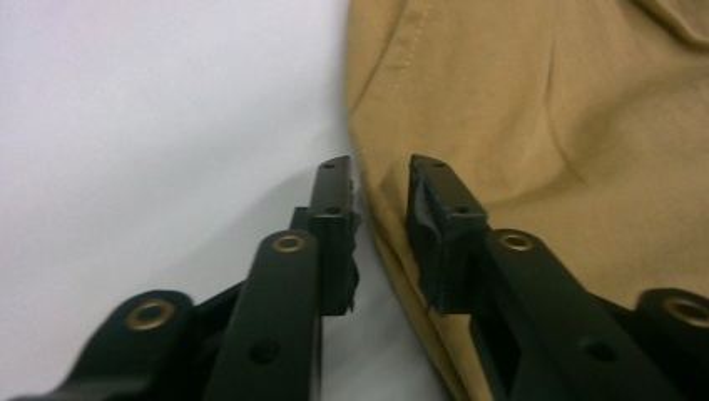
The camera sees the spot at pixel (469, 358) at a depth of 9 cm.
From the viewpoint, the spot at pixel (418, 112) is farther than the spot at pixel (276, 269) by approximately 5 cm.
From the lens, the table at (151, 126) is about 12 cm away.
